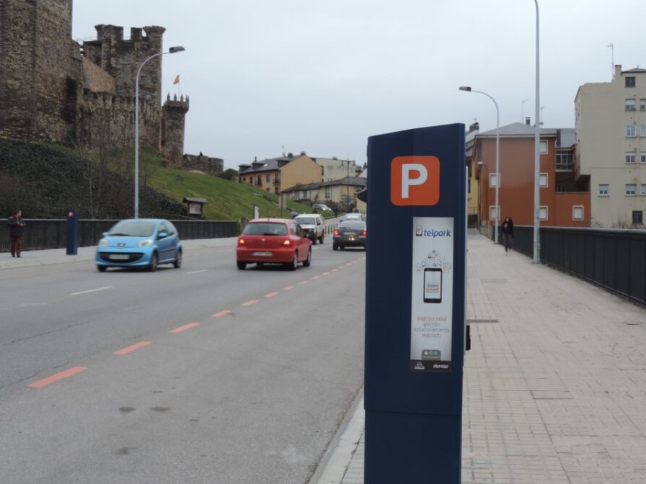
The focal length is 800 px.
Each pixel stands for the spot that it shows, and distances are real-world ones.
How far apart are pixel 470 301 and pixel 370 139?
11.5 meters

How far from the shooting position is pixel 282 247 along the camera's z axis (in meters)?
23.2

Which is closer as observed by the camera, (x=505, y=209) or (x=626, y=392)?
(x=626, y=392)

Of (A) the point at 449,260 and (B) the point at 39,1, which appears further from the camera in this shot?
(B) the point at 39,1

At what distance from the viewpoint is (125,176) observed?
48.1 m

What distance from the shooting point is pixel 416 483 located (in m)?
3.36

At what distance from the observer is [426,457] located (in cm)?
334

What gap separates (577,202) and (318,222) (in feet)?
124

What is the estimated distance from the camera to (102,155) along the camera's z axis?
1835 inches

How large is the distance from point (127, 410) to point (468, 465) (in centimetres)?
285

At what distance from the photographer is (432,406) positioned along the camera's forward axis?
333cm

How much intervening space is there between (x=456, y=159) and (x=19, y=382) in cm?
533

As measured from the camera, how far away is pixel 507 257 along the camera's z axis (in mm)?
32561

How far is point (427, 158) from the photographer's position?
11.0ft

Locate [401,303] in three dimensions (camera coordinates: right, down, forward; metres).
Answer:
(0.33, 0.26, 3.36)

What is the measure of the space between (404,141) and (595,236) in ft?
48.9

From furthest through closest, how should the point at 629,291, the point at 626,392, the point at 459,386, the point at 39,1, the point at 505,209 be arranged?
1. the point at 505,209
2. the point at 39,1
3. the point at 629,291
4. the point at 626,392
5. the point at 459,386

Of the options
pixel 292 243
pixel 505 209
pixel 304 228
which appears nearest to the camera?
pixel 292 243

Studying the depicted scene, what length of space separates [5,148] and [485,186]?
44.3 meters

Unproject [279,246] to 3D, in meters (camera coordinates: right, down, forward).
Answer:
(-1.26, 0.14, 23.14)

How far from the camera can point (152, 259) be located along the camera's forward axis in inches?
879

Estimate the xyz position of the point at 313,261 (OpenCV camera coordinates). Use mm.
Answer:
(-323, 711, 28764)

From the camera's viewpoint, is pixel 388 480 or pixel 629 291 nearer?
pixel 388 480
